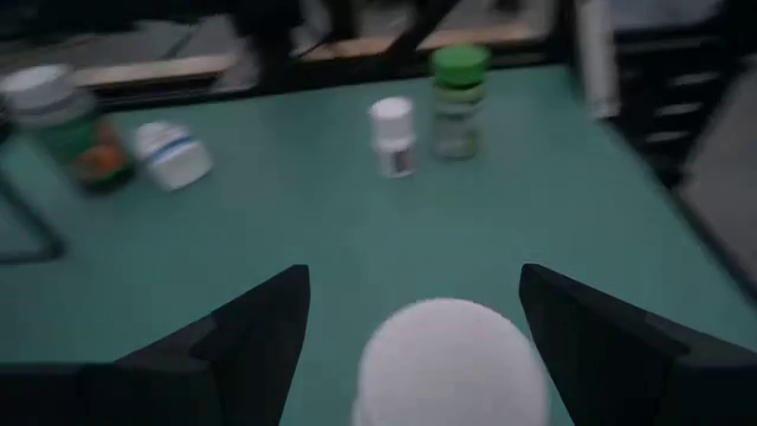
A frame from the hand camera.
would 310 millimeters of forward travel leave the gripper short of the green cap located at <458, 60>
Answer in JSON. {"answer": false}
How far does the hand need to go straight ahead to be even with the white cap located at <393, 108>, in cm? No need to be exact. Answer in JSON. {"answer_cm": 24}
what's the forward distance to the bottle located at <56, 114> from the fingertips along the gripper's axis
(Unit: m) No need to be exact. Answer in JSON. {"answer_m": 0.25}
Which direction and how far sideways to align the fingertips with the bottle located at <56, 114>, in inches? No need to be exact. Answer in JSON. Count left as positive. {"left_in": 12}
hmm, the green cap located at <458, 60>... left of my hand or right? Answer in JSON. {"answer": "right"}
